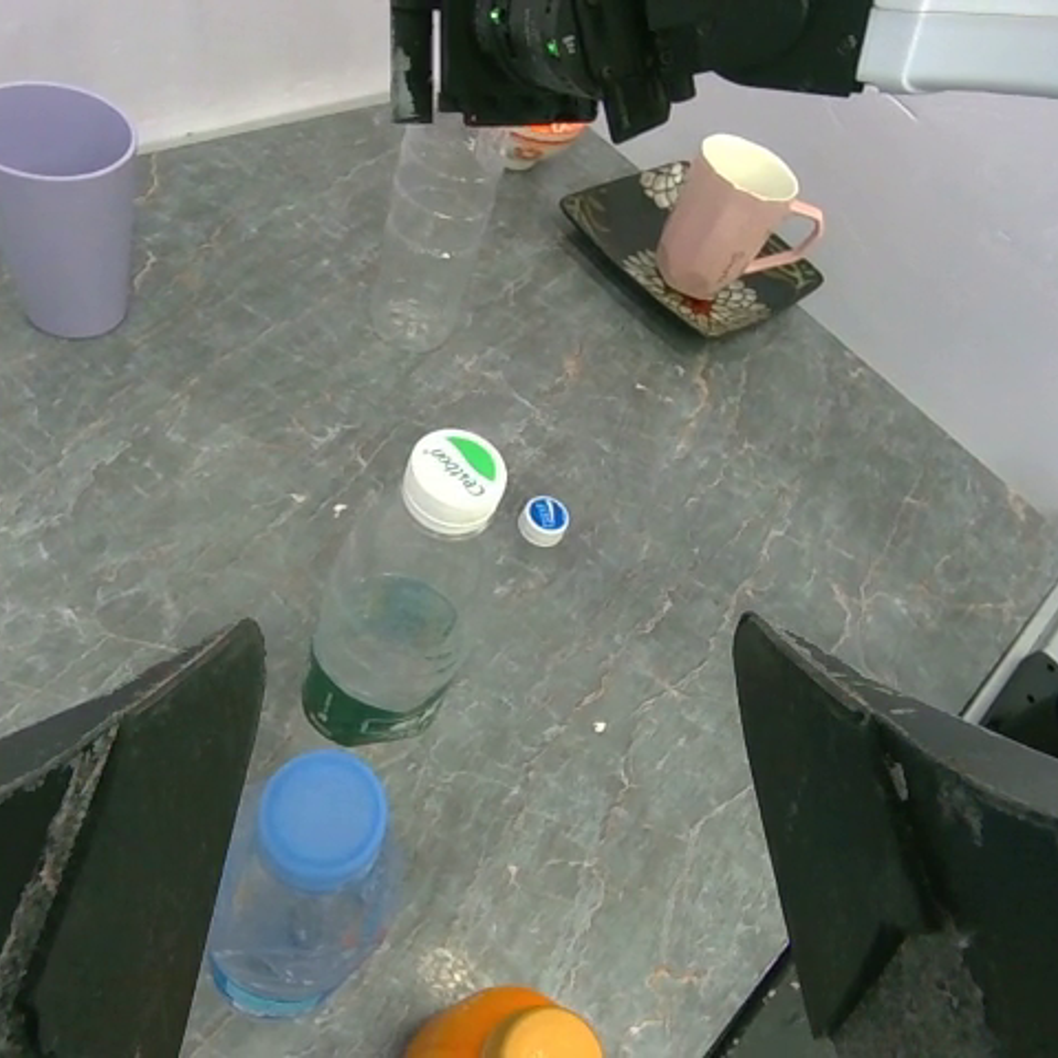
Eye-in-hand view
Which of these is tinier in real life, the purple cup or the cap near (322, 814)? cap
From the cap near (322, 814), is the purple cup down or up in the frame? up
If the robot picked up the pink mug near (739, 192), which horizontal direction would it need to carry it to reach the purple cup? left
